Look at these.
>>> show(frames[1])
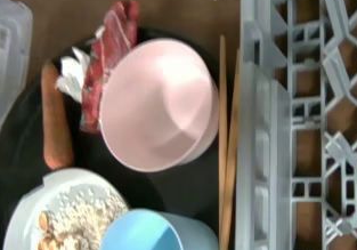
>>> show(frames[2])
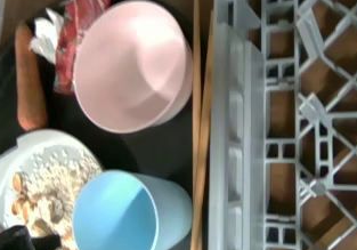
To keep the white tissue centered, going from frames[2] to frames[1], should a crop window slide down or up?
Down.
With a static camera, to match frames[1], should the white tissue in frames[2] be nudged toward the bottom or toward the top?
Toward the bottom.
